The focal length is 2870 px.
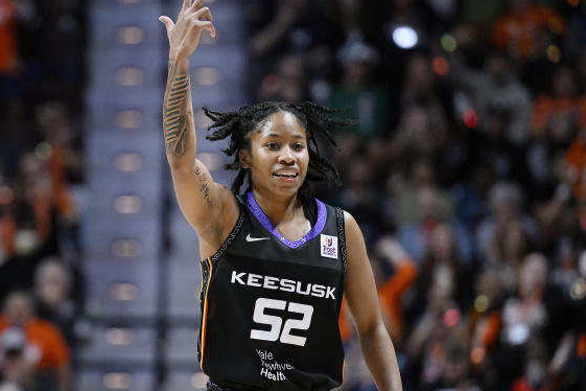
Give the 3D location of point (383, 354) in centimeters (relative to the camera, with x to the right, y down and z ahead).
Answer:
(30, 52, 944)

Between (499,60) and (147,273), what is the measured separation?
3.89 metres

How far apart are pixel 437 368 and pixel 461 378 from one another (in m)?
0.44

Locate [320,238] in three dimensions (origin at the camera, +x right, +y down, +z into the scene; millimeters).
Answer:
(86, 138, 9118)

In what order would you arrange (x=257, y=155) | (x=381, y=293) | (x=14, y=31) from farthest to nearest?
(x=14, y=31)
(x=381, y=293)
(x=257, y=155)

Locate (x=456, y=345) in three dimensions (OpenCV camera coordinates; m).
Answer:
(1.22, 1.11, 21.33)

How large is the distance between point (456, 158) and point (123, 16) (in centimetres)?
567

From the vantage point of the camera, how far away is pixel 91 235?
26103mm

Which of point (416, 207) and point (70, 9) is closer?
point (416, 207)

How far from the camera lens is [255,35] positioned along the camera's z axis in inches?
1142

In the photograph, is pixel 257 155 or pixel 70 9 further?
pixel 70 9

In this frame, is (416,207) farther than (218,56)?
No

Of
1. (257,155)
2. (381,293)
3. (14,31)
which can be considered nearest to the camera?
(257,155)

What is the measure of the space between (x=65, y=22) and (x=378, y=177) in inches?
194

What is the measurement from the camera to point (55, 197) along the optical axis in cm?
2534

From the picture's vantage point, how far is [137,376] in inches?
946

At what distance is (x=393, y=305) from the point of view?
22905 millimetres

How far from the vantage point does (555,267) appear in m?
21.5

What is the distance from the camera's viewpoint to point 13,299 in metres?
22.5

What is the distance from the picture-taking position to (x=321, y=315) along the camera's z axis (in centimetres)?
895

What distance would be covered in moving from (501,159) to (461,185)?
1.42ft

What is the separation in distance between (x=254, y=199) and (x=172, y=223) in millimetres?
17041

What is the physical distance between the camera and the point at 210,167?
1024 inches
